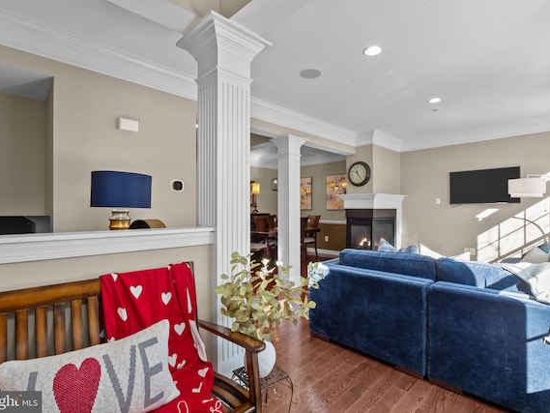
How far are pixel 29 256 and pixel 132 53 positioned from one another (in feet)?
7.07

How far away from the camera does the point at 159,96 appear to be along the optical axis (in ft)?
9.75

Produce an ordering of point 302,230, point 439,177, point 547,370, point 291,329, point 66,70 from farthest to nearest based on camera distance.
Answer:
1. point 302,230
2. point 439,177
3. point 291,329
4. point 66,70
5. point 547,370

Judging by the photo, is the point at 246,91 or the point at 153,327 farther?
the point at 246,91

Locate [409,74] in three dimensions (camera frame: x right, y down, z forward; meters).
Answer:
(1.42, -1.39, 3.03)

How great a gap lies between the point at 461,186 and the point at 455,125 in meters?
1.13

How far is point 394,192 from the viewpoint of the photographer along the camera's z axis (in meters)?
5.92

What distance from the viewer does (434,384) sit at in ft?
6.71

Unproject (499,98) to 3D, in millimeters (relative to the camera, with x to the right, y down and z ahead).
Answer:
(2869, -1383, 3632)

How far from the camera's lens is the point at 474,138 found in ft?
16.8

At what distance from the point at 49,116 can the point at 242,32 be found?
6.42 feet

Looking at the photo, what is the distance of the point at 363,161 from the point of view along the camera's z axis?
5413mm

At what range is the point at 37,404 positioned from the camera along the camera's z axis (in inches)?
37.3

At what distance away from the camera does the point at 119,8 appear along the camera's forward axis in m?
2.05

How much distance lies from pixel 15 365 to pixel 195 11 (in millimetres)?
1953

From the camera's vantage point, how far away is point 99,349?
1.09m

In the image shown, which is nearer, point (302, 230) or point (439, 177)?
point (439, 177)

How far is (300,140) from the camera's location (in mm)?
4509

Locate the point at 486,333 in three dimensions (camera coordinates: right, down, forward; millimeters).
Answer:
(1350, 807, 1813)

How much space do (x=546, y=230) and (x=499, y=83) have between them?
8.90ft

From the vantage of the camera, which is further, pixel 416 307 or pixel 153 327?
pixel 416 307

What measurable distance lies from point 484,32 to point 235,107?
6.96 feet

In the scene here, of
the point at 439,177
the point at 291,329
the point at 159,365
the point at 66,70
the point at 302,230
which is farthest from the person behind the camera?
the point at 302,230
